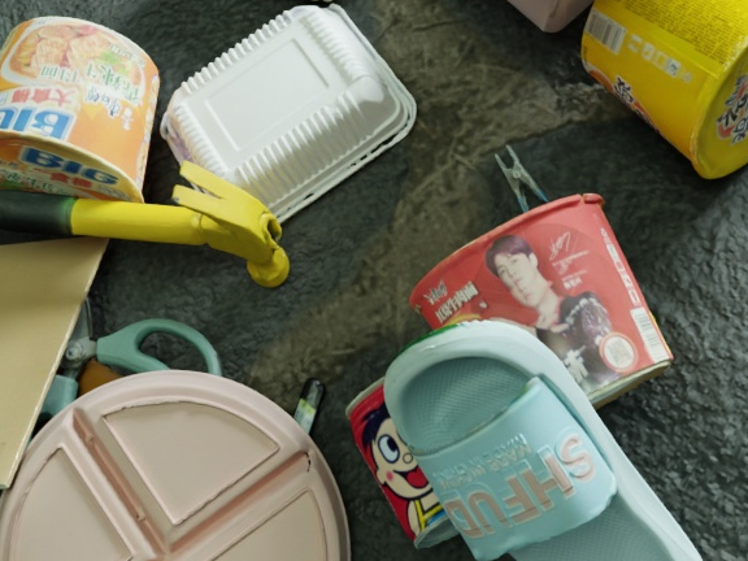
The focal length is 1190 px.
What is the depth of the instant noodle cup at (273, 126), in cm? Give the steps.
Endpoints: (175, 158), (360, 29)
True span ≈ 16.7 cm
Apparent span = √((360 − 175)² + (158 − 29)²) = 226 px
Depth = focal length × true span ÷ apparent span = 1190 × 16.7 ÷ 226 = 87.9 cm
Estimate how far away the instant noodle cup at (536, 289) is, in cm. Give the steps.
Endpoints: (412, 308), (604, 201)
True span ≈ 13.4 cm
Apparent span = √((604 − 412)² + (308 − 201)²) = 220 px
Depth = focal length × true span ÷ apparent span = 1190 × 13.4 ÷ 220 = 72.5 cm
